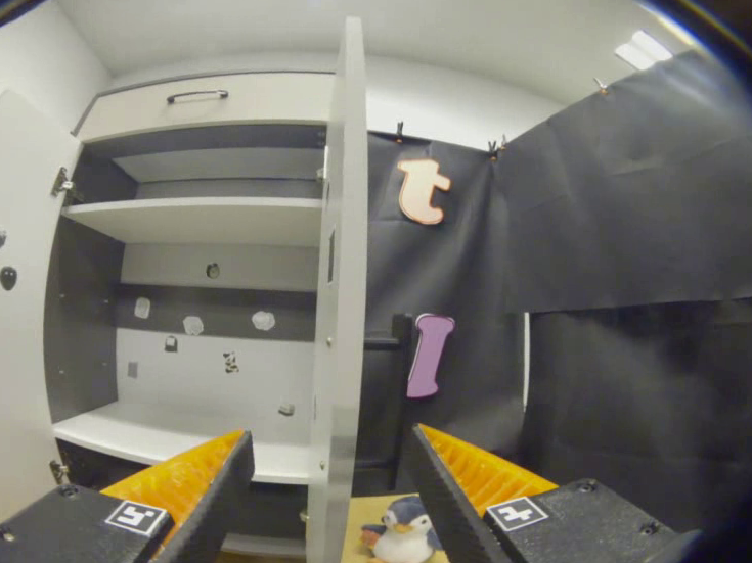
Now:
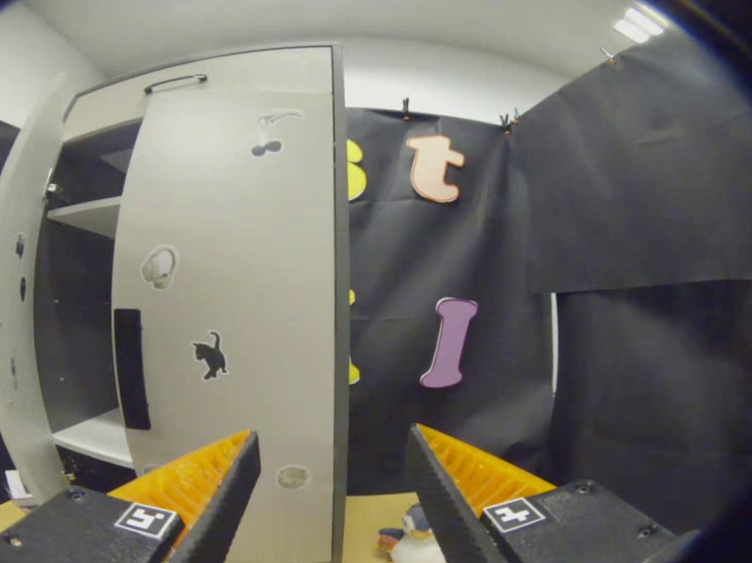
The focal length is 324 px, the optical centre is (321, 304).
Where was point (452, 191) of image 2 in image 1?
[437, 214]
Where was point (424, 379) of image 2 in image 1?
[401, 389]
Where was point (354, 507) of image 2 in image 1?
hidden
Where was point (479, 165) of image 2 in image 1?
[464, 189]
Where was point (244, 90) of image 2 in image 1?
[262, 110]
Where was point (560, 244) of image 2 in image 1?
[535, 267]
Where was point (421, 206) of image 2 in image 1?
[407, 227]
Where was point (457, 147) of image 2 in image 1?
[445, 172]
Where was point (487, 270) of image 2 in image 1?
[465, 289]
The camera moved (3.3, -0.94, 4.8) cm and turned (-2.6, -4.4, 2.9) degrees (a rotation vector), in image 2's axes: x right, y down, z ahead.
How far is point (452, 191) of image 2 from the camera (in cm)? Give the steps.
Same point in image 1: (437, 214)
Lens distortion: too large to triangulate
Depth by eye ≈ 87.9 cm
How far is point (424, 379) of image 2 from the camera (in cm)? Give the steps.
Same point in image 1: (401, 389)
Lens distortion: too large to triangulate
Depth by eye ≈ 90.1 cm
